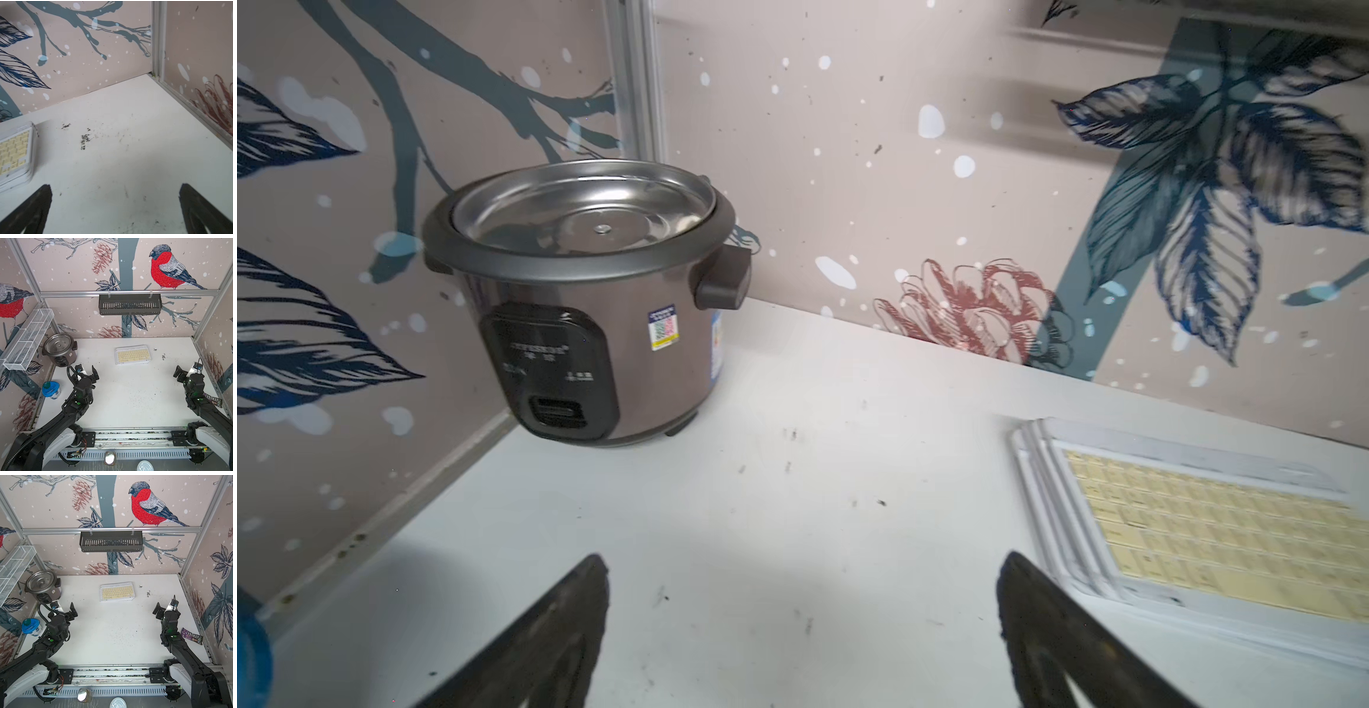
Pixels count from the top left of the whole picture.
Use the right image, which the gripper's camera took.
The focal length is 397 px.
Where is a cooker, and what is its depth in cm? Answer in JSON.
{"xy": [586, 299], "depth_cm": 22.6}
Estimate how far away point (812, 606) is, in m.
0.254
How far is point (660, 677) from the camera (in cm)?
21.6
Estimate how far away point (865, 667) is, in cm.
23.1
